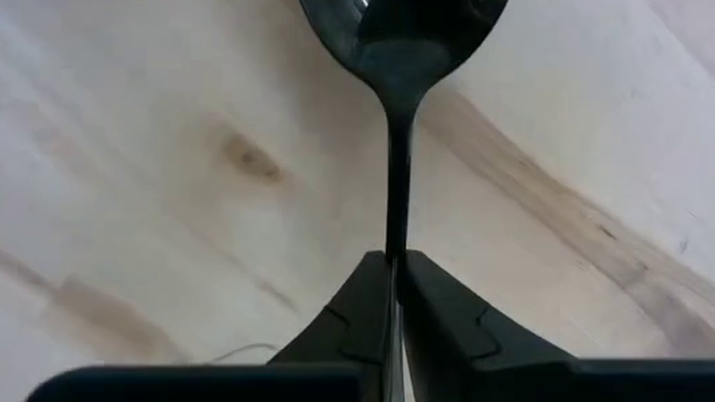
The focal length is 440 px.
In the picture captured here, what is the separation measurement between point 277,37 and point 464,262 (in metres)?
0.079

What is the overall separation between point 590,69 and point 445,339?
80 mm

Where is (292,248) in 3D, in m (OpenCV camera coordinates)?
(-0.018, 0.014, 0.125)

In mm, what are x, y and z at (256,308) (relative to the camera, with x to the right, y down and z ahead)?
(-30, 32, 131)

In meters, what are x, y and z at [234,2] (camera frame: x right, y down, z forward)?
(-0.029, -0.047, 0.105)

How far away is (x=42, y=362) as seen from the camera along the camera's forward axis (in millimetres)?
138

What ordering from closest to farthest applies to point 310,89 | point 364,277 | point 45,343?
point 364,277, point 310,89, point 45,343

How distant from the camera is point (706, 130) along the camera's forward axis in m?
0.113

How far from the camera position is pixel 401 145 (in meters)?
0.096

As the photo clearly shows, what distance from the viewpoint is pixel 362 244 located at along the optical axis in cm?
12.4

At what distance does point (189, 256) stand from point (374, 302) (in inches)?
2.74

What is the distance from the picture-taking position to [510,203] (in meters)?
0.120

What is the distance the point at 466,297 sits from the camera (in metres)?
0.081

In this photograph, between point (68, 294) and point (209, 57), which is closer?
point (209, 57)

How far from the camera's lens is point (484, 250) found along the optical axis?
12.5cm

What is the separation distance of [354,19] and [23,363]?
0.145 meters

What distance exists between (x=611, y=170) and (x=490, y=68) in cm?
4.4

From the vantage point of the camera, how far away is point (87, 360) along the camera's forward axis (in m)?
0.138

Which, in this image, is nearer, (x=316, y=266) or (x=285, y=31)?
(x=285, y=31)

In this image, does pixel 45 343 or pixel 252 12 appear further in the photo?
pixel 45 343

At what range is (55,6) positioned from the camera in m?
0.105

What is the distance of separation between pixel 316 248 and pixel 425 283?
0.045 m

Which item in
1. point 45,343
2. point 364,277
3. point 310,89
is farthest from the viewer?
point 45,343
